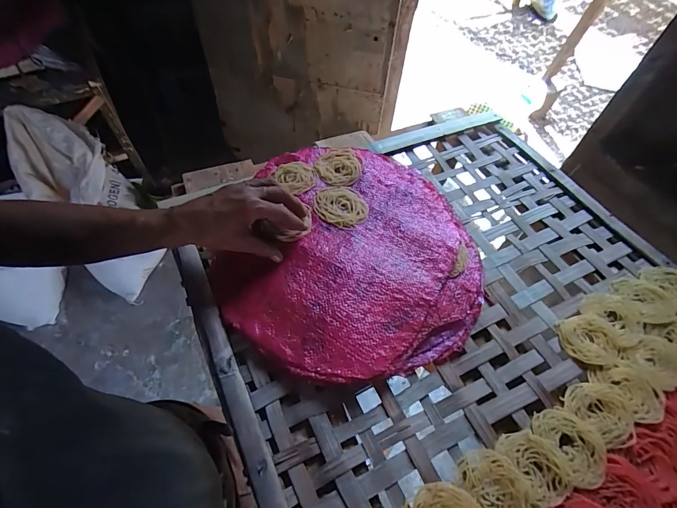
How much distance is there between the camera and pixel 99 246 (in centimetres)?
38.9

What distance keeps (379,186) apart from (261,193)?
19.4 cm

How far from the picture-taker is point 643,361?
1.395 feet

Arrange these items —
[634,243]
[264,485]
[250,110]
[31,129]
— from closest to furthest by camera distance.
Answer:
[264,485]
[634,243]
[31,129]
[250,110]

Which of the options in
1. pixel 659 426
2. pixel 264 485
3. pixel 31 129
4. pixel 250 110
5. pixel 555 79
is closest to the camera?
pixel 264 485

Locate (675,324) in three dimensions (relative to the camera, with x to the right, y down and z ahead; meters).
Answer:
(0.429, 0.090, 0.450)

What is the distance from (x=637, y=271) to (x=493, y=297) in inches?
8.47

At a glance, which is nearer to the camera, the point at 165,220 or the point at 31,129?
the point at 165,220

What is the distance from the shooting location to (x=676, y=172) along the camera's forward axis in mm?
708

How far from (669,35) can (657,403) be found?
64.1 centimetres

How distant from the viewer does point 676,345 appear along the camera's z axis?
17.15 inches

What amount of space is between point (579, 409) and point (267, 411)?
13.73 inches

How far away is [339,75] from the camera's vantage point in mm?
1247

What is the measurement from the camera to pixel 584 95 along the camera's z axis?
2113 mm

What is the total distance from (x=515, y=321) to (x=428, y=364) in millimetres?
139

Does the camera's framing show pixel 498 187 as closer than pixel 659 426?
No

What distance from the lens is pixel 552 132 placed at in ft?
6.481

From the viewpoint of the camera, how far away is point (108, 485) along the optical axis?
24.3 cm

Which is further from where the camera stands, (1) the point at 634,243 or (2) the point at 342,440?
(1) the point at 634,243

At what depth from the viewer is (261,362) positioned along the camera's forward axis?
40.5cm

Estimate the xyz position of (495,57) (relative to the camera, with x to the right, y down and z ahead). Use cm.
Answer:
(101.2, -126.6, 227.6)

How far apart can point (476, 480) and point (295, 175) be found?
1.405 feet

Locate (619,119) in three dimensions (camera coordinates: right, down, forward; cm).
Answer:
(58.6, -28.2, 73.9)
